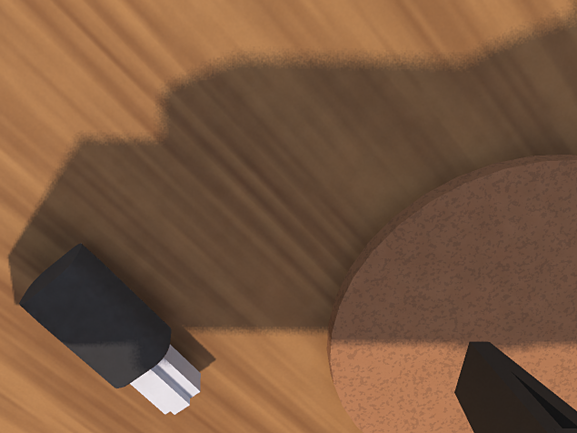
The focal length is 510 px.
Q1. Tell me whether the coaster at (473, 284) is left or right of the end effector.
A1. right

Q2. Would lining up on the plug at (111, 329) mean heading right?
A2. no

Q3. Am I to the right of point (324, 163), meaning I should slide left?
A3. no

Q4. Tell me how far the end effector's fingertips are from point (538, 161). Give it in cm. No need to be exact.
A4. roughly 8 centimeters

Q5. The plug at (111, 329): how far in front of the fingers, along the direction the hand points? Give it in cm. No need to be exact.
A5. roughly 1 centimeter

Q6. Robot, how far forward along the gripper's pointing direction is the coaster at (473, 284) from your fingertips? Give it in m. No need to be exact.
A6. roughly 0.02 meters

